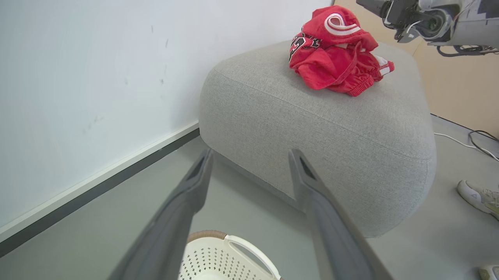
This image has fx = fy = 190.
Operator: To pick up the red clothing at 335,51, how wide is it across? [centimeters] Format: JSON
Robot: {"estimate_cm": 15.6}
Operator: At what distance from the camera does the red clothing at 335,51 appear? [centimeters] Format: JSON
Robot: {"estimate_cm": 37.3}
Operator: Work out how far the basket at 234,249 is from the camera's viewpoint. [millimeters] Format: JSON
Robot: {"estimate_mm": 343}
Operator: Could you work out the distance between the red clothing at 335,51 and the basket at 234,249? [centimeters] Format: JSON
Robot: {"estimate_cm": 43.6}
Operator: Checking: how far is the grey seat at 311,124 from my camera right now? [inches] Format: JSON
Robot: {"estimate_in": 14.4}
